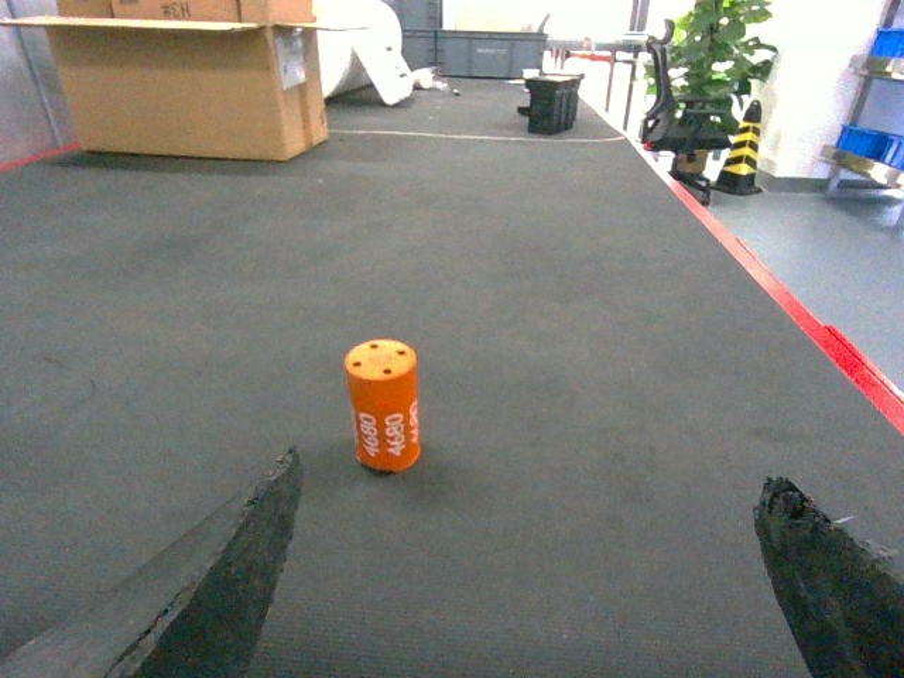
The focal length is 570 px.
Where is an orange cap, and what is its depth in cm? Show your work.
Pixel: (382, 366)
Endpoints: (379, 339), (385, 469)
Size in pixels = √((385 − 379)² + (469 − 339)²) = 130 px
Physical size ≈ 8.7 cm
Distance = focal length × physical size ÷ size in pixels = 570 × 8.7 ÷ 130 = 38.1 cm
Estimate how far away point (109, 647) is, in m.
0.060
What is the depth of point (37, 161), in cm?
114.1
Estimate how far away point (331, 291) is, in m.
0.641
